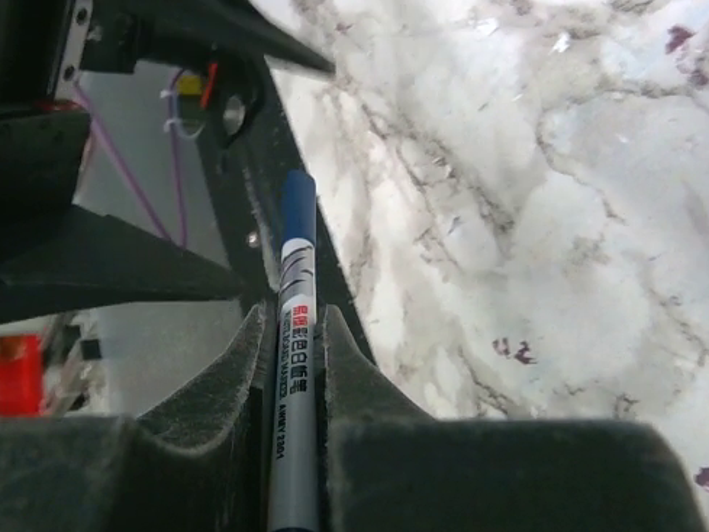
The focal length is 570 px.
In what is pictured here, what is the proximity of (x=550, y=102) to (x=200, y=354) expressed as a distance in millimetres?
381

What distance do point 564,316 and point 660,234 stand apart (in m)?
0.050

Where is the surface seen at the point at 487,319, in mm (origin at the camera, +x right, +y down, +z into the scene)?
(62, 25, 269)

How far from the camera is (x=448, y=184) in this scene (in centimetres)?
28.4

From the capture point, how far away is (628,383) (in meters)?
0.220

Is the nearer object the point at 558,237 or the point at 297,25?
the point at 558,237

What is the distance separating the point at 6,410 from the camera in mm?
894

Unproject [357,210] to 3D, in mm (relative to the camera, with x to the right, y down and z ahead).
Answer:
(2, -33, 339)

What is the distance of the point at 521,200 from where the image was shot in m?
0.253

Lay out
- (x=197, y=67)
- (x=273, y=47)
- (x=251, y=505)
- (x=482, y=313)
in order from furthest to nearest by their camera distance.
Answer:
(x=197, y=67), (x=482, y=313), (x=273, y=47), (x=251, y=505)

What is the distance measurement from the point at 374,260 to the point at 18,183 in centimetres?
19.4

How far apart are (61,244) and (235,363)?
11.4cm

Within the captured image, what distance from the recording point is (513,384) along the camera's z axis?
10.19 inches

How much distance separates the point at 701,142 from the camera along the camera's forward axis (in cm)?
19.8

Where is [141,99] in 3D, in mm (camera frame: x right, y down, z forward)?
(-237, -185, 612)

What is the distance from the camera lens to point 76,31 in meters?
0.181

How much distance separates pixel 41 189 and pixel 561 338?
0.686ft

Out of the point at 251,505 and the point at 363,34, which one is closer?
the point at 251,505

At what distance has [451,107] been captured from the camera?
0.926 ft

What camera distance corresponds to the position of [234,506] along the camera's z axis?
6.9cm

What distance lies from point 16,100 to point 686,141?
227mm

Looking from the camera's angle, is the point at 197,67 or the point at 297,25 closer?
the point at 297,25

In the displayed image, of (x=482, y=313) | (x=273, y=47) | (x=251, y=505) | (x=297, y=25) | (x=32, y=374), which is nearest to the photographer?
(x=251, y=505)
